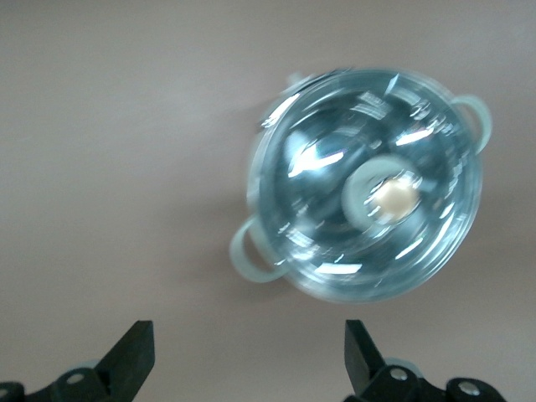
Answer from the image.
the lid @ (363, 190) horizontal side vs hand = Right
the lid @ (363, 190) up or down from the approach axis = Up
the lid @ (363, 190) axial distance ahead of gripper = 6.9 in
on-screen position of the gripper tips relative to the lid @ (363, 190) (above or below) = Below
